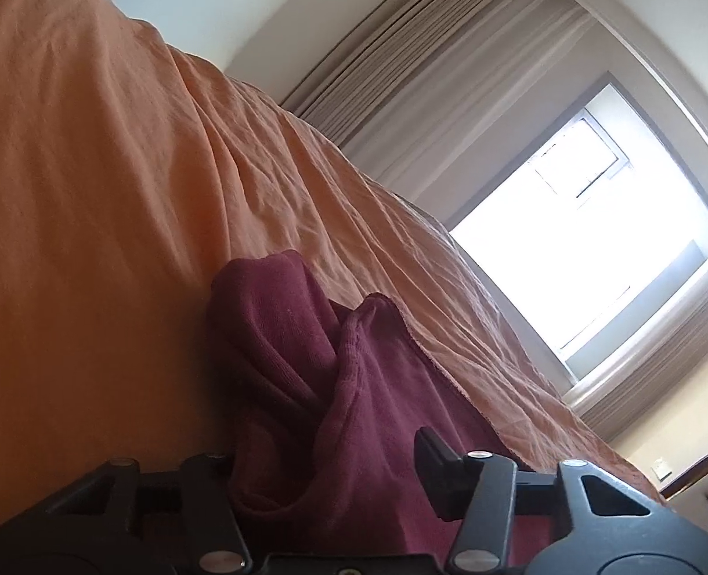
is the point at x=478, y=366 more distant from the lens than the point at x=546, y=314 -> no
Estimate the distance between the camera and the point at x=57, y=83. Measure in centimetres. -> about 16 cm
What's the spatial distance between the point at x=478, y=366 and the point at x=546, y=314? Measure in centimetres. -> about 296 cm
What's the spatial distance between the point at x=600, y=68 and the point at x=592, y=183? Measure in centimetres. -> about 99 cm
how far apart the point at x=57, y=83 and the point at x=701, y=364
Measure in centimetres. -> about 328 cm
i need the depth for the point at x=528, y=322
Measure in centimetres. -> about 269 cm
